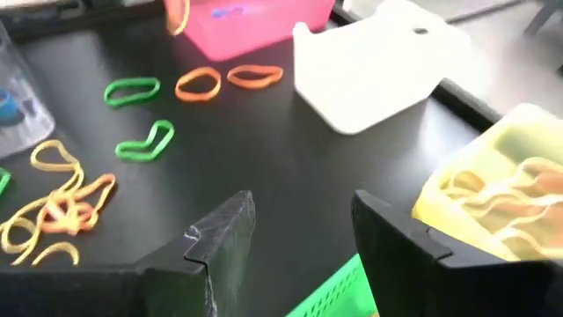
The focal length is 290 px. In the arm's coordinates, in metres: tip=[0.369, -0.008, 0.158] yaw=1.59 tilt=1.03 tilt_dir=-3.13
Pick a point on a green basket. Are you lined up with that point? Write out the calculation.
Green basket: pixel (343, 298)
Where the gripper would land, going straight down: (288, 301)
Error right in the image ≈ 0.045 m
Error up in the image ≈ 0.002 m
Image right, in the arm's axes = (cos(yaw), sin(yaw)) = (cos(1.59), sin(1.59)) = (-0.019, 1.000)
Image up, in the arm's axes = (-sin(yaw), cos(yaw)) = (-1.000, -0.019)
Move = error right × image right + error up × image up = 0.045 × (-0.019, 1.000) + 0.002 × (-1.000, -0.019) = (-0.003, 0.045) m
Target = tip + move = (0.369, -0.008) + (-0.003, 0.045) = (0.366, 0.037) m
Length of the move = √((-0.003)² + 0.045²) = 0.045 m
Lined up (within 0.02 m)? 0.045 ≥ 0.02, so no
